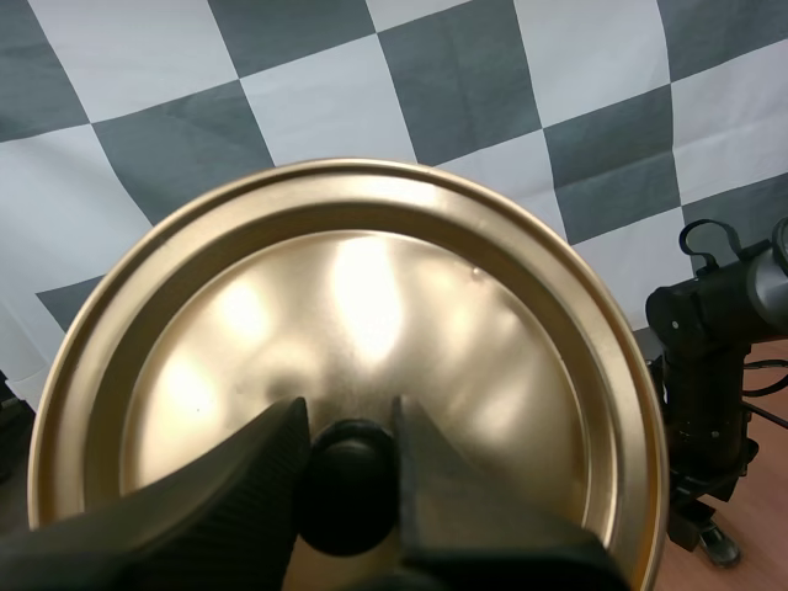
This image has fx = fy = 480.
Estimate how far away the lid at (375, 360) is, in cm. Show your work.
Real size ≈ 16.6 cm
Opposite edges: (70, 329), (651, 389)
Size in the image = √((651 - 70)² + (389 - 329)²) = 584 px
Depth = focal length · real size / size in the image = 480 · 16.6 / 584 = 13.6 cm
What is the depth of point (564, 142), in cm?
58.0
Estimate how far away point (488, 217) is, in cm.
14.5
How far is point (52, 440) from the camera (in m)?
0.134
